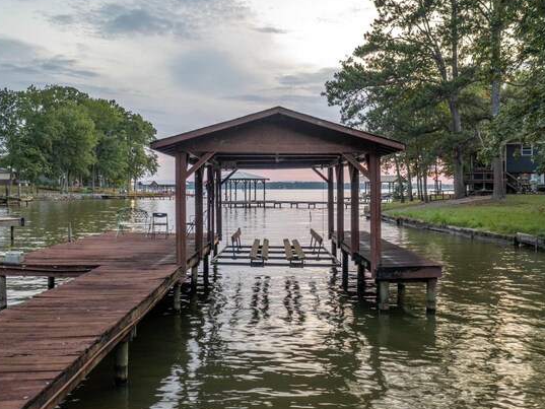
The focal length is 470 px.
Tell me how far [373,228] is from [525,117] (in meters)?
12.6

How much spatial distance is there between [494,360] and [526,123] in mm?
14862

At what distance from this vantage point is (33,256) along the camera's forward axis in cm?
1180

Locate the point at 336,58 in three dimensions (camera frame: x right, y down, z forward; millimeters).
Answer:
(6219, -14202, 45686)

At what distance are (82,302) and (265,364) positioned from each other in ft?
10.3

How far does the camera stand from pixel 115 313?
6.95 m

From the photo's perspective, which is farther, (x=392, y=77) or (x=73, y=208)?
(x=73, y=208)

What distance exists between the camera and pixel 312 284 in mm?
14597

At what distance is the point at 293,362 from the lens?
26.1ft

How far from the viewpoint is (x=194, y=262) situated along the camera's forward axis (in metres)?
12.6

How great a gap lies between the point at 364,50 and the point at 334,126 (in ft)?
102

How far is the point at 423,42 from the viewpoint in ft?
127

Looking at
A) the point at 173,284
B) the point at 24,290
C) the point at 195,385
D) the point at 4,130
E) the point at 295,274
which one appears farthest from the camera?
the point at 4,130

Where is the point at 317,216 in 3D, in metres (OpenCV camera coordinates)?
(4.83, 1.31, 50.92)

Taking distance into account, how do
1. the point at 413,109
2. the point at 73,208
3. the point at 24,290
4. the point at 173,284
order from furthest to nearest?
1. the point at 73,208
2. the point at 413,109
3. the point at 24,290
4. the point at 173,284

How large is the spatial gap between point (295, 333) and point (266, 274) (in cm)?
665

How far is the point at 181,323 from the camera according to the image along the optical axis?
10315mm

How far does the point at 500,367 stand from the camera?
25.1 ft

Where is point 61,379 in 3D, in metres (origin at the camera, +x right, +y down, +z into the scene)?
(-2.11, 1.74, 4.75)

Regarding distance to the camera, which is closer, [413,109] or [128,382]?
[128,382]

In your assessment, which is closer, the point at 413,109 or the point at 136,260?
the point at 136,260

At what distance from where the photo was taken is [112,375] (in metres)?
7.36

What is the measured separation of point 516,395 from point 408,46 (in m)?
34.0
